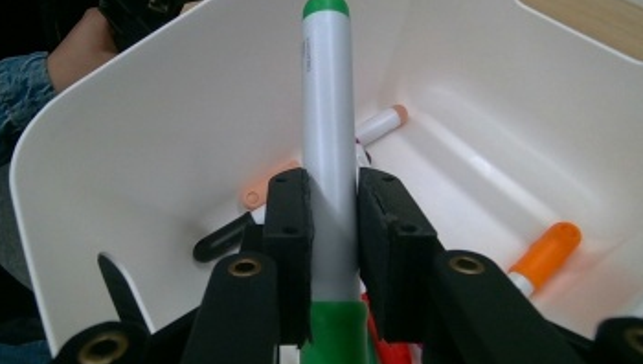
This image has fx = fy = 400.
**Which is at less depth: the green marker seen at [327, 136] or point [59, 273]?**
green marker seen at [327, 136]

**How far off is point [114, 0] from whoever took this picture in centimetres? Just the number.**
28.3

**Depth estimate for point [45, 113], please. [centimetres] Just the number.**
15.4

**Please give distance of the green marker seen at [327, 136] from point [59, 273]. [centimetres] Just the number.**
10.9

